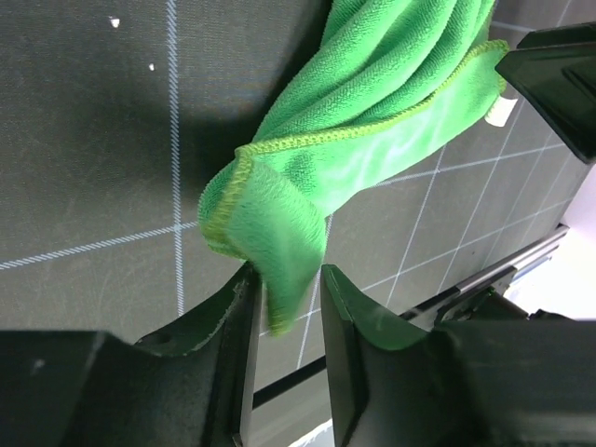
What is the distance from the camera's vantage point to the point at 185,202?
176mm

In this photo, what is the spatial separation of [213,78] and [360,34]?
6.7 cm

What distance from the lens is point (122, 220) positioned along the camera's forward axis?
0.531 feet

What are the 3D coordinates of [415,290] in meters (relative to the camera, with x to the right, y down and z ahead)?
(0.128, 0.071, 0.401)

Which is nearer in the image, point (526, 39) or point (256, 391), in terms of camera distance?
point (526, 39)

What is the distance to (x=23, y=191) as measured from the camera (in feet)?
0.437

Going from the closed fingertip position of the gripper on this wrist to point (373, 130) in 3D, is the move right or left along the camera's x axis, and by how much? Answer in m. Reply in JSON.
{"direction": "right", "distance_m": 0.040}

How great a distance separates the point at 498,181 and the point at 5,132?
40.9cm

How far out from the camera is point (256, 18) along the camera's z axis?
0.152 meters

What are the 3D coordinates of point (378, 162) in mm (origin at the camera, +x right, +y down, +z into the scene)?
(44, -35, 201)

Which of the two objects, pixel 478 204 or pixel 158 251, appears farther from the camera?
pixel 478 204

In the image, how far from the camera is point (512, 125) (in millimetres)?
341

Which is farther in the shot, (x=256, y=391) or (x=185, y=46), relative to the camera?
(x=256, y=391)

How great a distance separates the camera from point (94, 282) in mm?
169

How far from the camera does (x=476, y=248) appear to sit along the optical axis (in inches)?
17.74

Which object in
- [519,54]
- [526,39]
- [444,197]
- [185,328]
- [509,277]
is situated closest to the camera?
[185,328]

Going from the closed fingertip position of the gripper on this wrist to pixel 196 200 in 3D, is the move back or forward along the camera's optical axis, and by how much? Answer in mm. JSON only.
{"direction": "forward", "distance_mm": 30}

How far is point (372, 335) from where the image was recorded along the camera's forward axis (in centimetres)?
7.4

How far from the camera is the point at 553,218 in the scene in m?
0.597

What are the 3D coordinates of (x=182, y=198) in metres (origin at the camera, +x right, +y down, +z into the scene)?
(-0.056, -0.013, 0.174)

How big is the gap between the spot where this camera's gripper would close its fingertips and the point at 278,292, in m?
0.011

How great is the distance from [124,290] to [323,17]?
16.3 cm

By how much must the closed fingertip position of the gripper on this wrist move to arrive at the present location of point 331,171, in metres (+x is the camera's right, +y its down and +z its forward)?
(0.019, -0.044, 0.028)

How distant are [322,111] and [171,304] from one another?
5.17 inches

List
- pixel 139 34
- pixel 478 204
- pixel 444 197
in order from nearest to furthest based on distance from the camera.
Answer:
pixel 139 34 → pixel 444 197 → pixel 478 204

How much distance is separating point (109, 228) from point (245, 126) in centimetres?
7.7

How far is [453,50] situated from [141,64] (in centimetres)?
15.2
